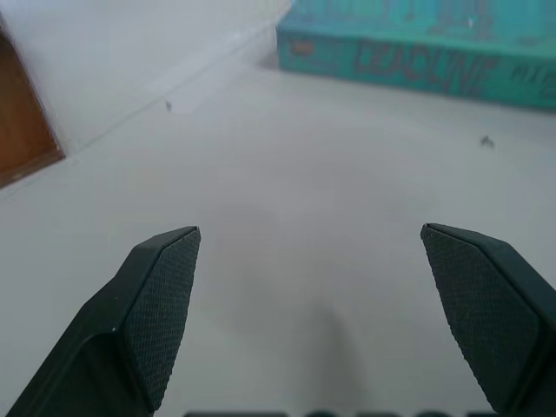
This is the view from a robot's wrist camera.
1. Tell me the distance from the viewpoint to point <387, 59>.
about 0.218 meters
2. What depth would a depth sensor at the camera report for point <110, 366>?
about 0.060 meters
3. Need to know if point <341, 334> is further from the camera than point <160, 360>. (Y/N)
Y
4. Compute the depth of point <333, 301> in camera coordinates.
about 0.137 meters
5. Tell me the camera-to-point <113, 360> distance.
about 0.060 meters
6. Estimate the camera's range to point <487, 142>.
about 0.187 meters
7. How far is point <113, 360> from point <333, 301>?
about 0.093 meters
